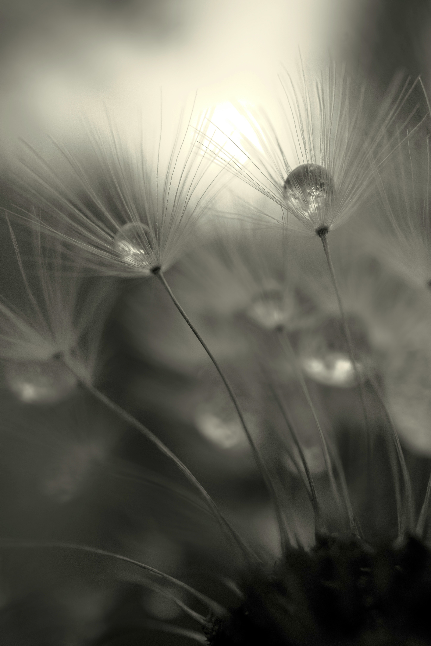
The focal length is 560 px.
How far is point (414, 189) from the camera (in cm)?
2.5
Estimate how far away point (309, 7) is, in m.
0.03
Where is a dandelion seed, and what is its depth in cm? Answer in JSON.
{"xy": [315, 150], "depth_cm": 1.9}
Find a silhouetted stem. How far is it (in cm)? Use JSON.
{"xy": [240, 416], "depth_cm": 2.0}
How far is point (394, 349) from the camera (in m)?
0.03
